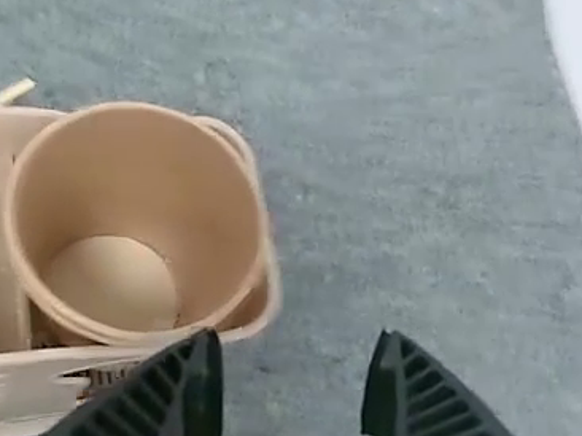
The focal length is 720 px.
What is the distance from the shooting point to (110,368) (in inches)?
8.53

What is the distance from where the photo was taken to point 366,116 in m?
0.486

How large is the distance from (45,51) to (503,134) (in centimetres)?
32.4

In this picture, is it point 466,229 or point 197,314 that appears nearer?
point 197,314

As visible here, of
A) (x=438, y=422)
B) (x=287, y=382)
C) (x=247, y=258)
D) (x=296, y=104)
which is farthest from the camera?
(x=296, y=104)

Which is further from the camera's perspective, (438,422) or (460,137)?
(460,137)

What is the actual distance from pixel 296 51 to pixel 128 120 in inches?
11.39

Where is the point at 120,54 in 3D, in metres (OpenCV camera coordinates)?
(-0.100, -0.095, 0.422)

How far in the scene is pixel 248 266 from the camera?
20.9cm

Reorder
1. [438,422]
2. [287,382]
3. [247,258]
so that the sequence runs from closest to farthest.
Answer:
1. [438,422]
2. [247,258]
3. [287,382]

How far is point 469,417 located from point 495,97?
0.478 metres

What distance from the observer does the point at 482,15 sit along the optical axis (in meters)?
0.584

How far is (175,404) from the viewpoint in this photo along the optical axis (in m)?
0.112

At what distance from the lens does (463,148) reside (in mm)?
512

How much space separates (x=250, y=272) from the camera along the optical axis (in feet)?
0.667

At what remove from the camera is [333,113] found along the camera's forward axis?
18.67 inches

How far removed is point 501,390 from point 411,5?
0.293m

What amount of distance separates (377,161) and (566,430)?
0.677ft

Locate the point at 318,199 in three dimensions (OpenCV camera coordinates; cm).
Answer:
(1.7, -1.1, 44.0)

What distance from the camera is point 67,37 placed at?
1.354ft

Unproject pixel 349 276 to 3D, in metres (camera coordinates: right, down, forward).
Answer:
(0.035, 0.035, 0.426)

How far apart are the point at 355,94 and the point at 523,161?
0.465 ft

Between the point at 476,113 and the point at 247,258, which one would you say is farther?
the point at 476,113
